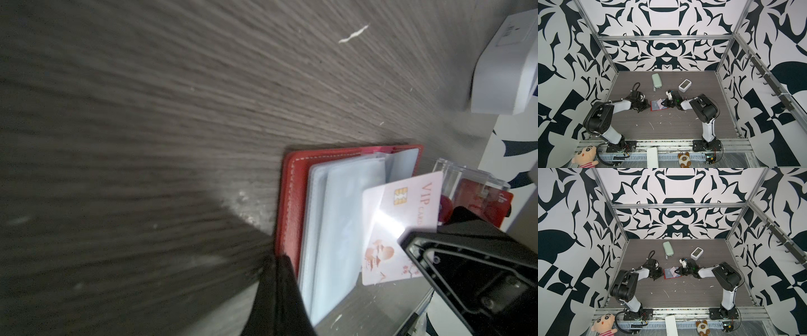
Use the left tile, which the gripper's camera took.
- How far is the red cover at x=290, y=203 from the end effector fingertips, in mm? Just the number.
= 36
